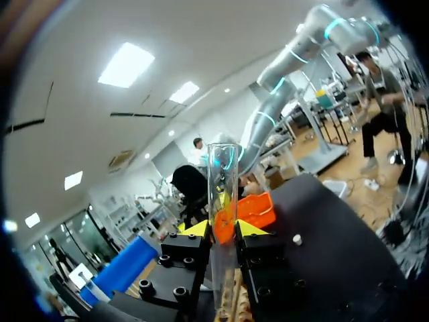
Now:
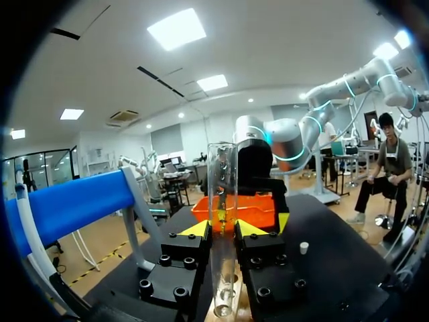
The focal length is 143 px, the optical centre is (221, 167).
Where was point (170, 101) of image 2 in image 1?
[155, 126]
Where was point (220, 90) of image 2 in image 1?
[195, 95]
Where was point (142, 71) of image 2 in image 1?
[116, 115]
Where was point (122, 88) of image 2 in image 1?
[106, 137]
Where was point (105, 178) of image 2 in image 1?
[133, 249]
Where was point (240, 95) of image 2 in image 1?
[215, 90]
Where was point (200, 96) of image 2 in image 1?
[180, 109]
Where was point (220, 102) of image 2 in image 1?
[200, 105]
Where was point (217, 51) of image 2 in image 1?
[173, 64]
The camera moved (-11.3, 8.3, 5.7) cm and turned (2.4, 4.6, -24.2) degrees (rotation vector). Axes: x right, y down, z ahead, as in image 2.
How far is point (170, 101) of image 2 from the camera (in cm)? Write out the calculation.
Same point in image 1: (155, 126)
Lens distortion: too large to triangulate
Depth by eye ≈ 336.3 cm
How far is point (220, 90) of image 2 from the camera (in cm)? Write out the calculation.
Same point in image 1: (195, 95)
Lens distortion: too large to triangulate
Depth by eye ≈ 335.2 cm
